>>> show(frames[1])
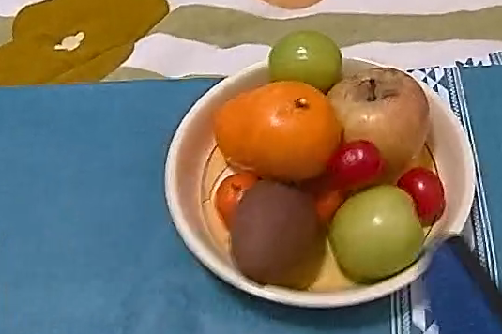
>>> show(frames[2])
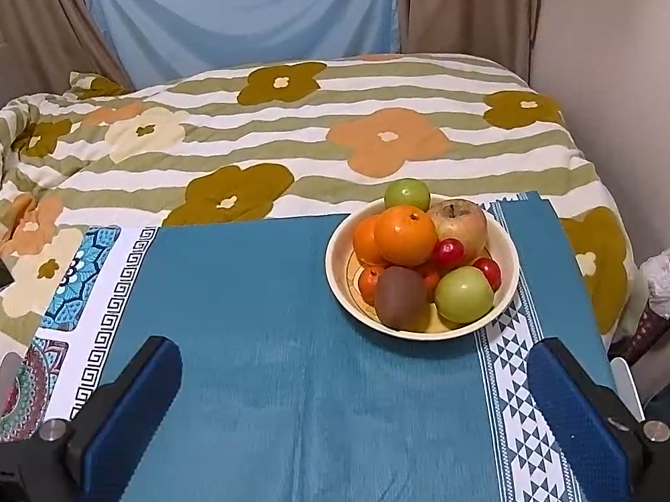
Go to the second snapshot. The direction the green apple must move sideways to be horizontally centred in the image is left.
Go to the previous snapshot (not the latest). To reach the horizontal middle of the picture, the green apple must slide left.
